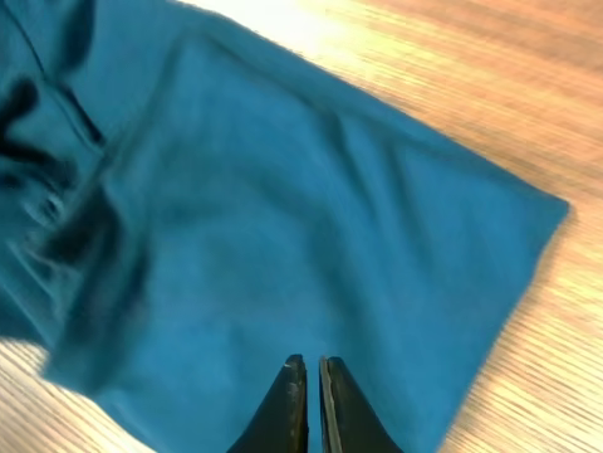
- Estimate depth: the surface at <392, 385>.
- 20.0 cm
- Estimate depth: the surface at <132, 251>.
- 24.7 cm
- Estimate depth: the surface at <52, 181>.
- 26.4 cm
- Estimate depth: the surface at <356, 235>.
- 20.2 cm
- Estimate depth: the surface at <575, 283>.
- 17.2 cm
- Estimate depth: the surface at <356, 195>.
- 19.9 cm
